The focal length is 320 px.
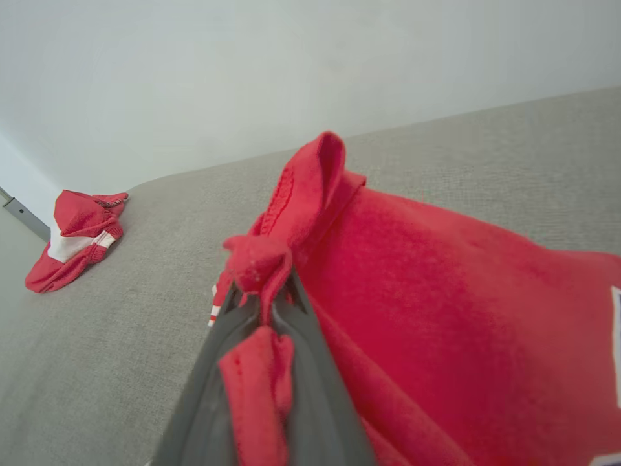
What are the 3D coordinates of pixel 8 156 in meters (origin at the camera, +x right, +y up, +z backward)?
(-1.006, 0.262, -0.941)

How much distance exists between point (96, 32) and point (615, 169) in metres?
0.80

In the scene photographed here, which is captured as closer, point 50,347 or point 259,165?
point 50,347

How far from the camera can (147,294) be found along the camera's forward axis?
0.944 feet

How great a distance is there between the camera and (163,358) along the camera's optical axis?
0.23m

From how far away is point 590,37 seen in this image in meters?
0.41

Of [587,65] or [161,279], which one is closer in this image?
[161,279]

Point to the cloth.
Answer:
(257, 271)

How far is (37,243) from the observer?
1.00m

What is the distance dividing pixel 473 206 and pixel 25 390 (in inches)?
17.22

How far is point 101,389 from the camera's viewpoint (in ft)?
0.76

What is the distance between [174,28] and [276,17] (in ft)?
0.64

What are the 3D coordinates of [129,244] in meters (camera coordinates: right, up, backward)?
(-0.235, -0.014, -0.385)

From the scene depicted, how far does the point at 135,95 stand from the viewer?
66.5 cm

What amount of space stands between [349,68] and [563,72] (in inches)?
11.17

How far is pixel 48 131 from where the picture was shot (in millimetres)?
826

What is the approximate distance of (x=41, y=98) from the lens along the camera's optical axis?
74.9 centimetres

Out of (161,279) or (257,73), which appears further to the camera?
(257,73)
